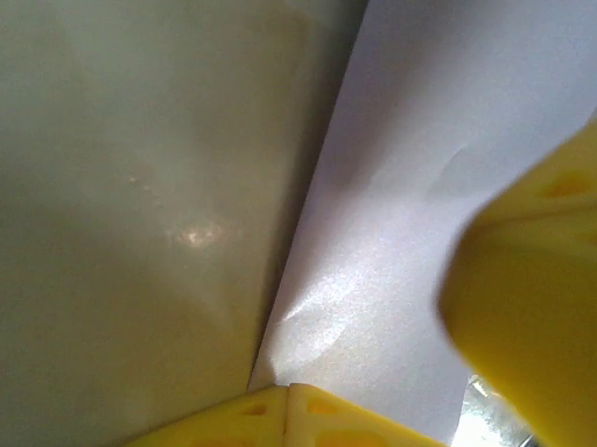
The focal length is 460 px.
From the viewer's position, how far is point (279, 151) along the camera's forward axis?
0.221ft

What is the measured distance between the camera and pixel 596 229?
4.5 cm

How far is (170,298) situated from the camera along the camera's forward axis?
64mm

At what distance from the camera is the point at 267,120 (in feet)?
0.210

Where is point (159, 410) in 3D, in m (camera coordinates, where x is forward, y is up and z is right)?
(0.070, -0.030, -0.022)

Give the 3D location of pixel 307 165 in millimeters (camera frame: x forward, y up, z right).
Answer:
(73, 9, 1)

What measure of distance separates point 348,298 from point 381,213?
0.73 inches

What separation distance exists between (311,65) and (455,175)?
53 mm

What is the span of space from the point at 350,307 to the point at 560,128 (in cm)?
9.0

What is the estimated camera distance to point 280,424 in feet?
0.240

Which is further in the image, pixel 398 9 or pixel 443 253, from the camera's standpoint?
pixel 443 253

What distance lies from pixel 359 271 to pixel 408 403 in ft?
0.229

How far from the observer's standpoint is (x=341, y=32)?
0.067 metres

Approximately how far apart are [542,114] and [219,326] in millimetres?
104

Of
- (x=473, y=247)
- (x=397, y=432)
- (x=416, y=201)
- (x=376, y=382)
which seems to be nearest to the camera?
(x=473, y=247)

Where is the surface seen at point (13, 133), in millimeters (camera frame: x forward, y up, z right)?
(43, 9, -28)

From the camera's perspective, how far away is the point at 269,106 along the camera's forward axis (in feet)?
0.208

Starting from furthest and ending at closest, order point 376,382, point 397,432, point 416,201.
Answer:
point 376,382
point 416,201
point 397,432

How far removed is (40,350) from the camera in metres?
0.053

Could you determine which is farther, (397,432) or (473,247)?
(397,432)

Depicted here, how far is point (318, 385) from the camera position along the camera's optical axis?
9.9 centimetres

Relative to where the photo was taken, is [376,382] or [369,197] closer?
[369,197]

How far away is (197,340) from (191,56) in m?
0.041
